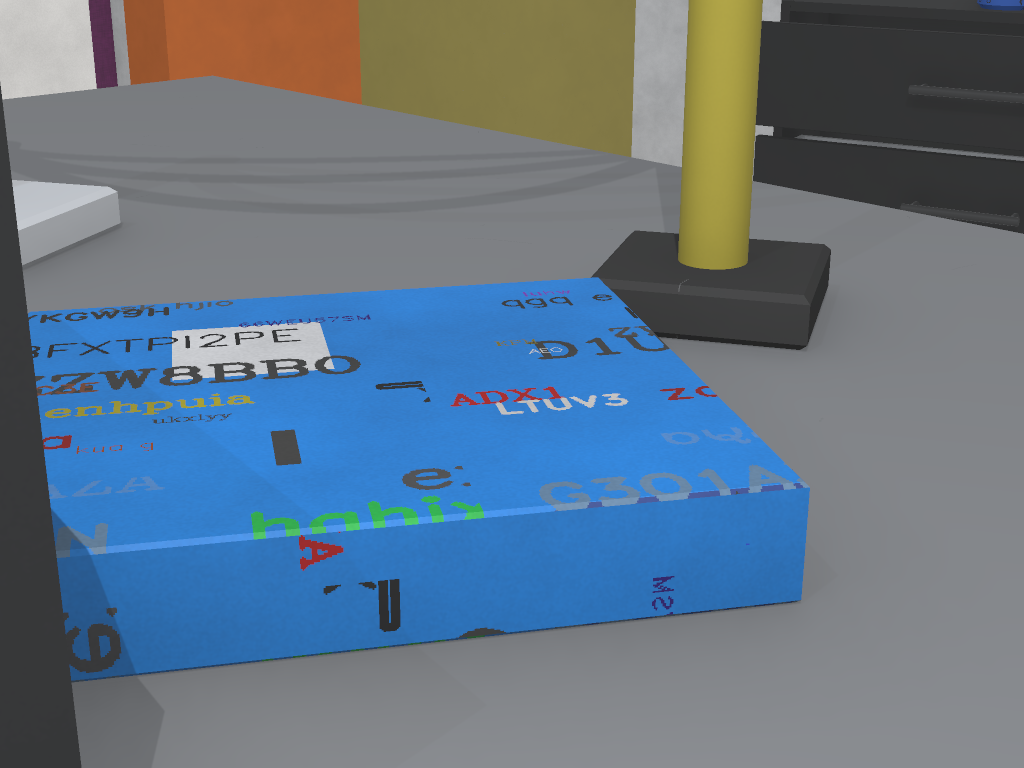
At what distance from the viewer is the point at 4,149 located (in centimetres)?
13.7

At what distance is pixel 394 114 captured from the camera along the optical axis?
72.4cm

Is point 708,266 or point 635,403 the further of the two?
point 708,266

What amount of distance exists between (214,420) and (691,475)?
0.294 feet

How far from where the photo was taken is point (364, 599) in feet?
0.77

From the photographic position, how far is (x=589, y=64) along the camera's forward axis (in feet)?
6.55

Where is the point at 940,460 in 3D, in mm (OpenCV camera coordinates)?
(92, 16, 312)

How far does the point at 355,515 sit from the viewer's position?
232 millimetres

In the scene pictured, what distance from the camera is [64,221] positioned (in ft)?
1.54

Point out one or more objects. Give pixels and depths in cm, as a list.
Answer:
- box (391, 475): 24.7 cm

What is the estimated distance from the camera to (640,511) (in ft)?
0.79

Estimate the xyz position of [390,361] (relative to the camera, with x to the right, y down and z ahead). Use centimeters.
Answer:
(-2.5, -0.5, 30.3)

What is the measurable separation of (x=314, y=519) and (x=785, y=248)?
0.23 m

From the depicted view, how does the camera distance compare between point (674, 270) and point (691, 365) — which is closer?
point (691, 365)

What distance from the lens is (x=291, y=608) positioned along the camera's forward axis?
0.23 metres

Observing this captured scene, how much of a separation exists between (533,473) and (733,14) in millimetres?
177

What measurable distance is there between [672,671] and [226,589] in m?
0.07

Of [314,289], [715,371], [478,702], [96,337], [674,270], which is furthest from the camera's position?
[314,289]
